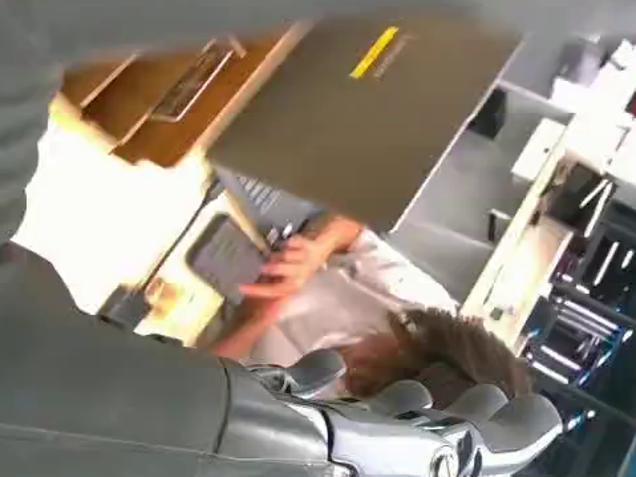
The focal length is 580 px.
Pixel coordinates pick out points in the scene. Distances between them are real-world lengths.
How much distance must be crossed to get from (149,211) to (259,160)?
0.119 meters

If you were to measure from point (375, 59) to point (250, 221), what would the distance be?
10.22 inches

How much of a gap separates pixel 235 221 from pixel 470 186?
8.081 feet

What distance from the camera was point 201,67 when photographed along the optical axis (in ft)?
1.210

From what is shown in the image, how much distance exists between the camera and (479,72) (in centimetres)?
50.5

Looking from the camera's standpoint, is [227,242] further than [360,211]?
Yes

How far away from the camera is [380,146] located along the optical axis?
51.0cm

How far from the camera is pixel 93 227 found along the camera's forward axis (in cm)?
54.4

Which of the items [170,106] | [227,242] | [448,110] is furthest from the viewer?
[227,242]

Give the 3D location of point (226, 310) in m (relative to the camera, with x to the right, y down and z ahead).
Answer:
(-0.119, 0.097, 0.801)

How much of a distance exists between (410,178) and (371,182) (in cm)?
3.6

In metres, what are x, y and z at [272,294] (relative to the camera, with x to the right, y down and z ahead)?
(-0.058, 0.077, 0.807)

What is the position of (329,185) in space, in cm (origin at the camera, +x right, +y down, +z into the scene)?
(1.2, -4.7, 51.2)

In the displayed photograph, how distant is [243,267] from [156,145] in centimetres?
39.5

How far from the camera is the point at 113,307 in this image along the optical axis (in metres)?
0.596

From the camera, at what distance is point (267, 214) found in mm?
751

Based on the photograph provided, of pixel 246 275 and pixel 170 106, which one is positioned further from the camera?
pixel 246 275

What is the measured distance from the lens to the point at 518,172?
2.887 meters

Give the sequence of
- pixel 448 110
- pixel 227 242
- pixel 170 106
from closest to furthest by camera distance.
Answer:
pixel 170 106
pixel 448 110
pixel 227 242

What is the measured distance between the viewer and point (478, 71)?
50.6cm

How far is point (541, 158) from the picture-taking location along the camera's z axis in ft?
9.400

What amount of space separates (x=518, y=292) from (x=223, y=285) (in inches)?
97.24
